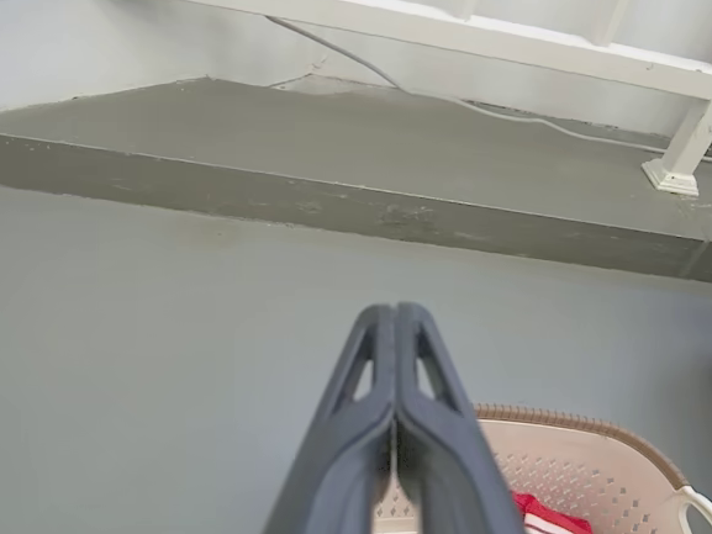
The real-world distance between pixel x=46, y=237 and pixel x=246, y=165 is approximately 25.6 cm.
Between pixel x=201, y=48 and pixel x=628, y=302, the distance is 72.7 cm.
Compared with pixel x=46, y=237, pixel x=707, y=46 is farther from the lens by 29.6 cm.
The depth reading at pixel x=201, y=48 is 92.6 cm.
